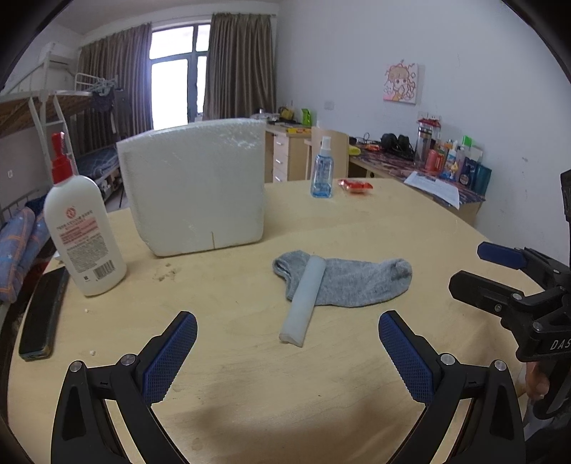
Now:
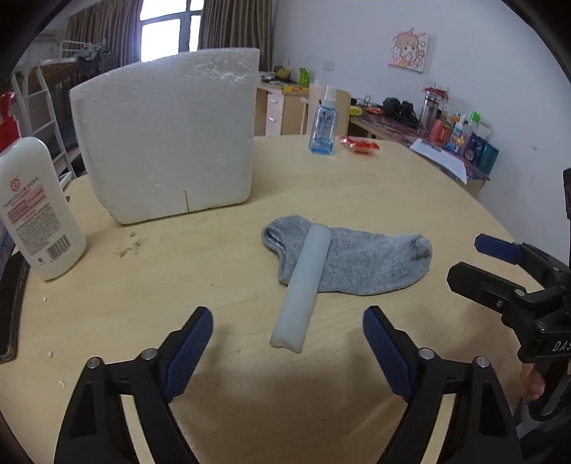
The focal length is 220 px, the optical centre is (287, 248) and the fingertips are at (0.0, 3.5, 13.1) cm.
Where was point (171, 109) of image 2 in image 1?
[201, 168]
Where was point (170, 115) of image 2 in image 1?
[200, 173]
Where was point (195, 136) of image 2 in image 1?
[220, 190]
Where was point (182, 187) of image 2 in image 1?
[210, 229]
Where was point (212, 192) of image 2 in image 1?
[233, 233]
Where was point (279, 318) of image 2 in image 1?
[286, 322]
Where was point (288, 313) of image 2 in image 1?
[292, 319]
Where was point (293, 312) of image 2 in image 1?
[295, 318]
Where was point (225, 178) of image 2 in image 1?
[243, 223]
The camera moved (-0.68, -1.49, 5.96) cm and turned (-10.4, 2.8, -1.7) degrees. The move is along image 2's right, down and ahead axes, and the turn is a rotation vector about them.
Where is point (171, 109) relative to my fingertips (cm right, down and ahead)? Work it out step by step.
Match in image 1: (201, 168)
Lens distortion: too large to triangulate
Depth ≈ 13.4 cm
Right of the camera ≈ -9.4 cm
Down from the camera ≈ -11.3 cm
From the fingertips = (right, down, depth) - fingertips = (-9.4, -11.3, 13.4) - (0.0, 3.5, 13.1) = (-9.4, -14.8, 0.3) cm
Is that point where the fingertips would close? no
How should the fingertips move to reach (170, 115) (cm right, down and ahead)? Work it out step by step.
Match in image 1: (200, 173)
Lens distortion: too large to triangulate
Depth ≈ 13.8 cm
Right of the camera ≈ -9.6 cm
Down from the camera ≈ -11.0 cm
From the fingertips = (right, down, depth) - fingertips = (-9.6, -11.0, 13.8) - (0.0, 3.5, 13.1) = (-9.6, -14.5, 0.7) cm
Is that point where the fingertips would close? no
